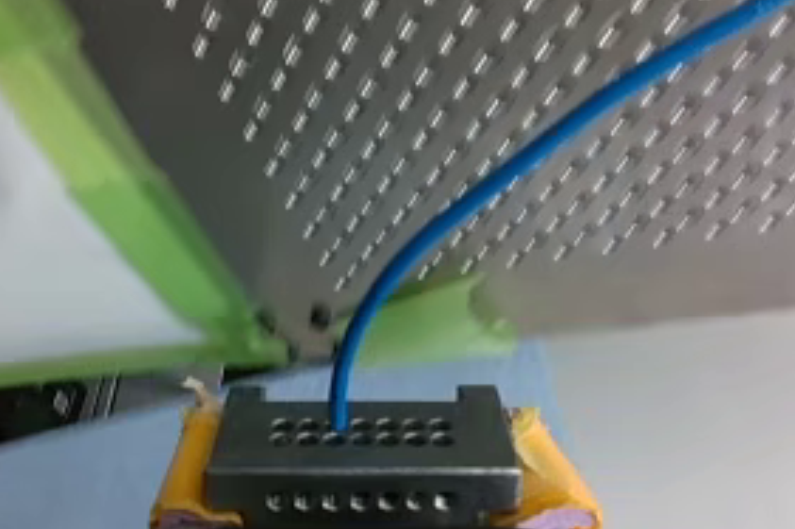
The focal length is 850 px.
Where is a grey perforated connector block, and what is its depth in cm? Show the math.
Position in the image: (420, 468)
Edges: (213, 456), (513, 456)
Size in pixels = 513 - 213 = 300 px
True size: about 3.9 cm
Depth = focal length * true size / size in pixels = 850 * 3.9 / 300 = 11.1 cm
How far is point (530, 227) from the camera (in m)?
0.353
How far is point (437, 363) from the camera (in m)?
0.447
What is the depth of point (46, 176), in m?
0.348
